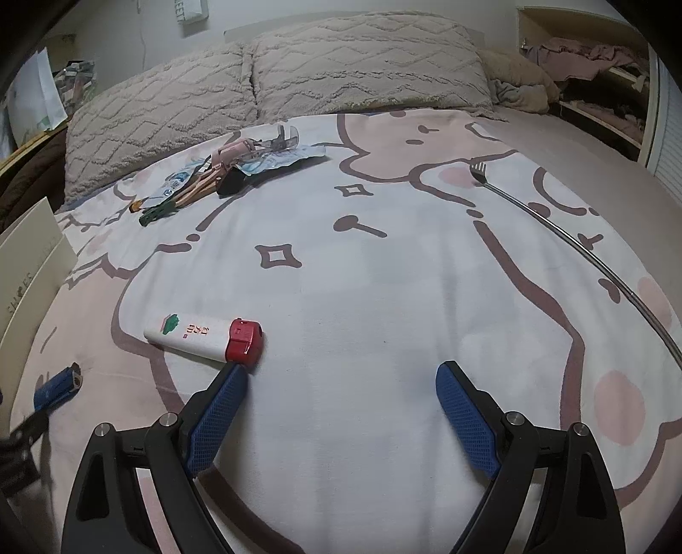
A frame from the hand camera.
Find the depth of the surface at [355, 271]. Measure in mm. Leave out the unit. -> 150
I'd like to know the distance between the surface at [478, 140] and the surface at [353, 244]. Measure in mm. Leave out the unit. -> 283
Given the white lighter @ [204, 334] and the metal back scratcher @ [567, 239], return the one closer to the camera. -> white lighter
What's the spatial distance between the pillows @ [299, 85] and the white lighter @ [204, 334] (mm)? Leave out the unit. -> 650
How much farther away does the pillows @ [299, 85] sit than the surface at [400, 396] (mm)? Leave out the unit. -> 389
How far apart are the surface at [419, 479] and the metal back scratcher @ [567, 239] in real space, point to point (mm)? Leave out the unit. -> 200
